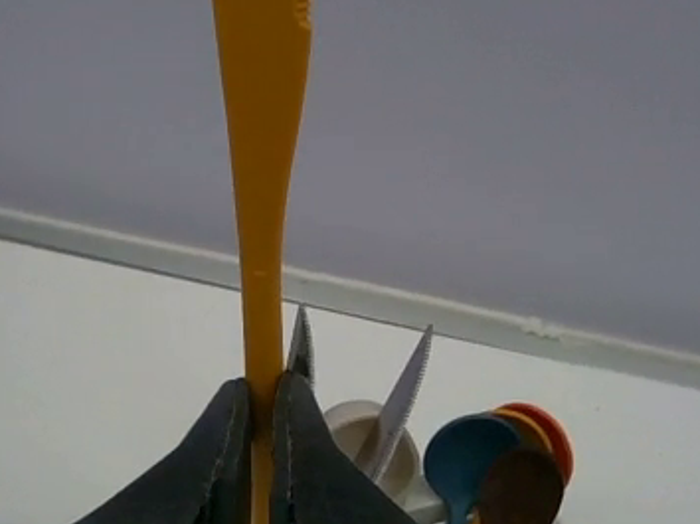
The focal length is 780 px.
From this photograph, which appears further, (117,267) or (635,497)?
(117,267)

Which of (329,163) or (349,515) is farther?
(329,163)

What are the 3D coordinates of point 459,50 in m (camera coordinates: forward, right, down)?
(0.481, 0.065, -0.127)

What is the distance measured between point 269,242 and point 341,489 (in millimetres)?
44

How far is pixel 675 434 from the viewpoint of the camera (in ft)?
1.683

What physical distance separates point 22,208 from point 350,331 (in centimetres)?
32.3

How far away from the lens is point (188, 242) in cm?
64.8

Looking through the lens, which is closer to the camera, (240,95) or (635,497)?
(240,95)

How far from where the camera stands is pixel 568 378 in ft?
1.783

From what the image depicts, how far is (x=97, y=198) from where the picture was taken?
64.2 centimetres

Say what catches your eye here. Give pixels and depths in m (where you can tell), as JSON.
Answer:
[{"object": "orange spoon", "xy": [542, 426]}, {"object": "blue spoon", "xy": [469, 455], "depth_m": 0.312}, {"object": "grey serrated knife", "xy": [408, 382]}]

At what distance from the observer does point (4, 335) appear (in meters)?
0.550

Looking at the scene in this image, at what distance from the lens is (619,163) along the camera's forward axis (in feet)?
1.657

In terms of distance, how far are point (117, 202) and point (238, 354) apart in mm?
186

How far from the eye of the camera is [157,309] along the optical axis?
57.8cm

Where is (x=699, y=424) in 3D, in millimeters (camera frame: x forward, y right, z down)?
(519, 227, 106)

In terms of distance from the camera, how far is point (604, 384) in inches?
21.33

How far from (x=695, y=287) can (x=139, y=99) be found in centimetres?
41.4
